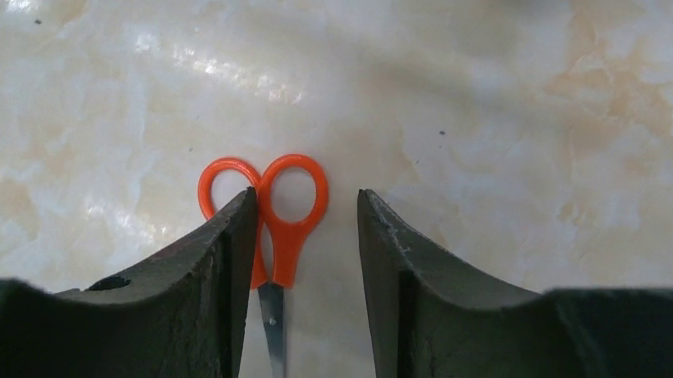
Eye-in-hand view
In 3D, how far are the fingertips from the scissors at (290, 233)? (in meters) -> 0.014 m
